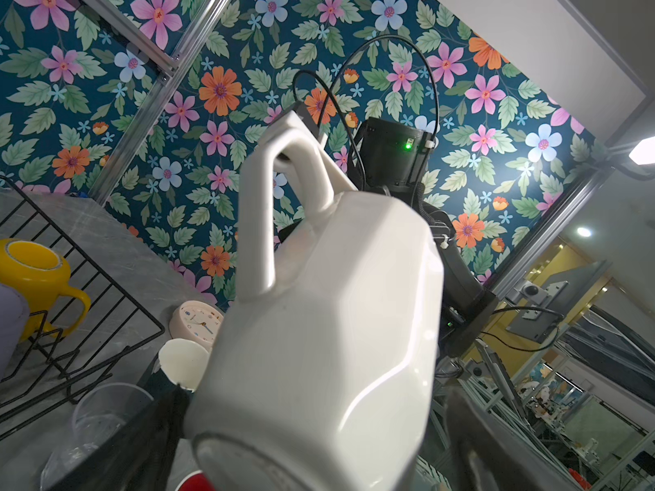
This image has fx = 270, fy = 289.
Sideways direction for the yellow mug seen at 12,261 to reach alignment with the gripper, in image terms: right.
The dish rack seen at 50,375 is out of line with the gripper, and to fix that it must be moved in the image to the right.
